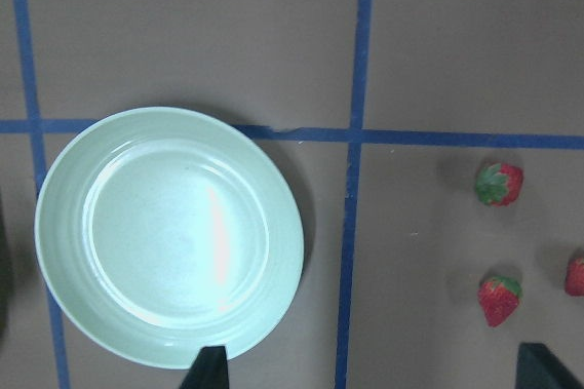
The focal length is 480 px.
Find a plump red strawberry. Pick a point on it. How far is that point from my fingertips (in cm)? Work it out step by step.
Where the fingertips would meet: at (371, 356), depth ≈ 15.9 cm
Plump red strawberry: at (500, 293), depth ≈ 36.5 cm
Forward = object depth - fingertip depth = 36.5 - 15.9 = 20.6 cm
Right of the fingertips ≈ 11.3 cm
Down from the fingertips ≈ 0.2 cm
Straight-line distance = sqrt(forward^2 + right^2 + down^2) = sqrt(20.6^2 + 11.3^2 + 0.2^2) = 23.5 cm
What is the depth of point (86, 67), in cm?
34.3
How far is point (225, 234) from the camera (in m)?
0.373
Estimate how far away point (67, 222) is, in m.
0.361
